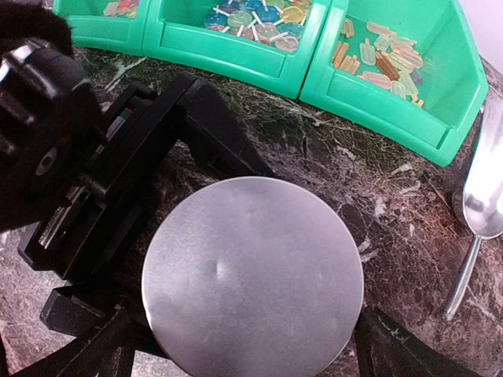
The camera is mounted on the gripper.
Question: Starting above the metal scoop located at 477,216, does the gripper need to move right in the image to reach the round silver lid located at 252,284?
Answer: No.

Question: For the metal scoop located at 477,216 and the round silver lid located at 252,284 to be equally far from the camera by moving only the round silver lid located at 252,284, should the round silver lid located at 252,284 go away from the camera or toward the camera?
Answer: Away from the camera.

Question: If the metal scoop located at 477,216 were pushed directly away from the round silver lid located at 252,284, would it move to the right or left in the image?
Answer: Right.

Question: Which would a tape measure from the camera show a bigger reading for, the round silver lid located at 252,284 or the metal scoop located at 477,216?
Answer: The metal scoop.

